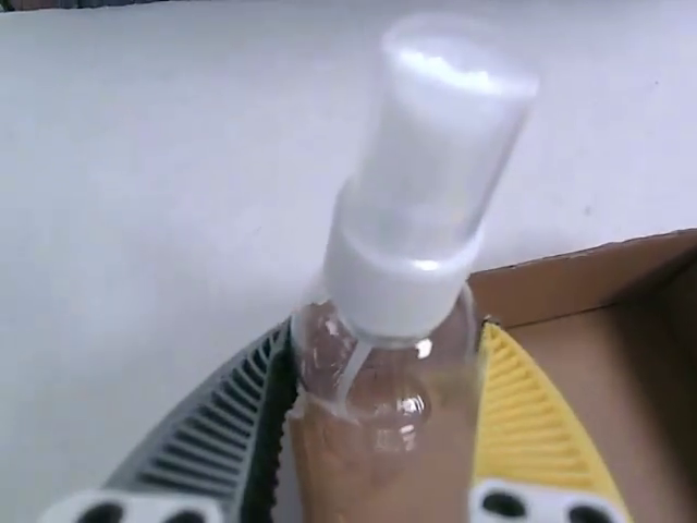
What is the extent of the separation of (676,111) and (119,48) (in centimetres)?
30.8

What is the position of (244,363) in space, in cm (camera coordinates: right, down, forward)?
(-2.1, 2.4, 11.0)

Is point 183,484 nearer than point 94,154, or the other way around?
point 183,484

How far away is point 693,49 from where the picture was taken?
11.43 inches

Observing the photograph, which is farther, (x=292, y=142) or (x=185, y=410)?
(x=292, y=142)

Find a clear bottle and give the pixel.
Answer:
(392, 414)

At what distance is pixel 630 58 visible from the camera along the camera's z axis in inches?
11.30

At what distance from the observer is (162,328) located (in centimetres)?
21.3

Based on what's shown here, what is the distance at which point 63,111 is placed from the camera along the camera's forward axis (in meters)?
0.259

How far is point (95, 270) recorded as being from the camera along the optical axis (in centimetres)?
22.2

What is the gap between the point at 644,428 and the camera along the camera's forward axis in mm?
194

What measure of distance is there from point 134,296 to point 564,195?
209 mm

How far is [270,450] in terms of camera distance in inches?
3.73

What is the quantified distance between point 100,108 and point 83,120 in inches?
0.43

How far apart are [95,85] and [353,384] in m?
0.237

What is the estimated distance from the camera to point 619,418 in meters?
0.195

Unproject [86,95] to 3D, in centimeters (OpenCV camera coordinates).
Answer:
(-13.3, -8.5, 26.4)
